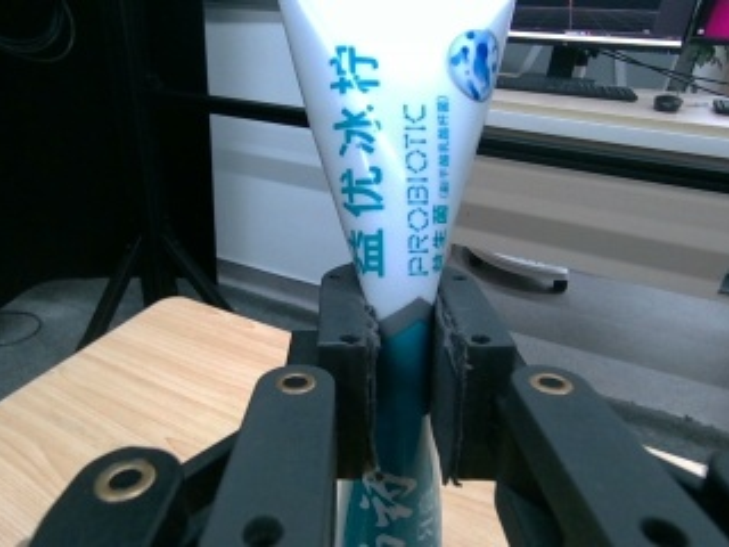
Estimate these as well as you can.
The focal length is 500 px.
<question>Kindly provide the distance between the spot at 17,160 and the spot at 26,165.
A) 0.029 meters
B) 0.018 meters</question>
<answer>A)</answer>
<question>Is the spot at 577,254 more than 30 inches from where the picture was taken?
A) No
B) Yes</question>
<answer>B)</answer>
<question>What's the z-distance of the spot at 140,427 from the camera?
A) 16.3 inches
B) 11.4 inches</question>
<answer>A)</answer>
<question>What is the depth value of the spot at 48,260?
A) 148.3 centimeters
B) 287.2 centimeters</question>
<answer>A)</answer>
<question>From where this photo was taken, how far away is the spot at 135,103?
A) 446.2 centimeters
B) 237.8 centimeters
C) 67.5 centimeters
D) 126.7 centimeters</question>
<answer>D)</answer>
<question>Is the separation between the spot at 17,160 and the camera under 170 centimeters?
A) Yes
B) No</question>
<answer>A)</answer>
